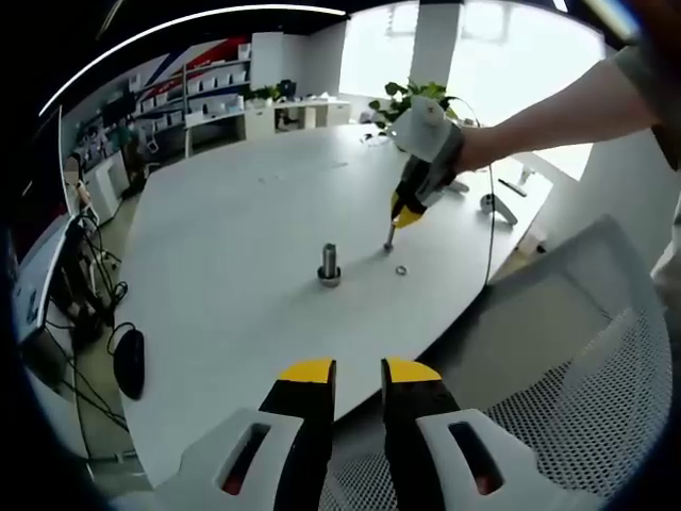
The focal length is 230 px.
Let me know the depth of the point at <381, 80>. (in mm)

approx. 3095 mm

How far are the point at <477, 154> and the thin stud at <388, 242> from each other? (in mm)

approx. 220 mm

How far into the scene is the thin stud at <388, 242>, counting from the camera? (in mm)

approx. 408 mm

What depth would a depth sensor at the camera report for the point at <547, 234>? (in mm)

approx. 1753 mm

Need depth of the point at <395, 277> from the camera. (in mm)

approx. 372 mm

Which has the larger distance to the camera, the point at <391, 385> or the point at <477, 154>?

the point at <477, 154>

Which object, the point at <418, 71> or the point at <303, 345>, has more distance to the camera?

the point at <418, 71>

